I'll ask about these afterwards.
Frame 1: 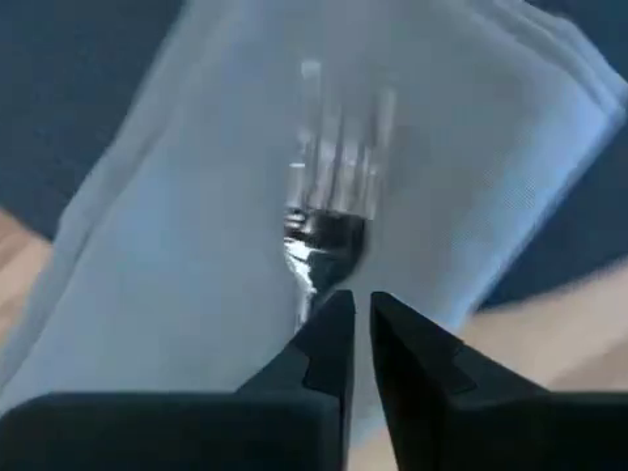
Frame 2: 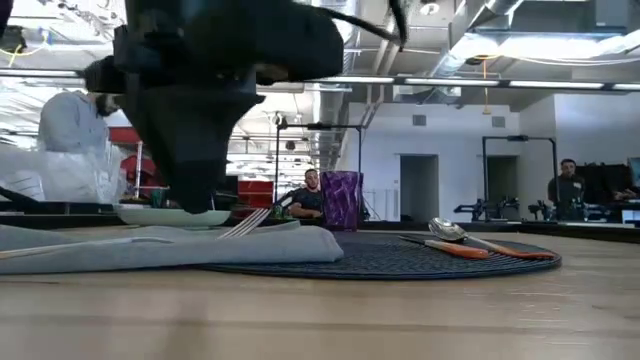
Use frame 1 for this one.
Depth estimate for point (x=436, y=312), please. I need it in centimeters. Along the camera's viewing axis, point (x=436, y=312) is 13.4 cm out.
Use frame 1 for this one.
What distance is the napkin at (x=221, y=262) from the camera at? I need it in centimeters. Looking through the camera, the napkin at (x=221, y=262) is about 15.0 cm away.
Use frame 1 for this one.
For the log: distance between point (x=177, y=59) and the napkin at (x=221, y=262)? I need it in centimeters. The straight-line distance between point (x=177, y=59) and the napkin at (x=221, y=262) is 7.1 cm.
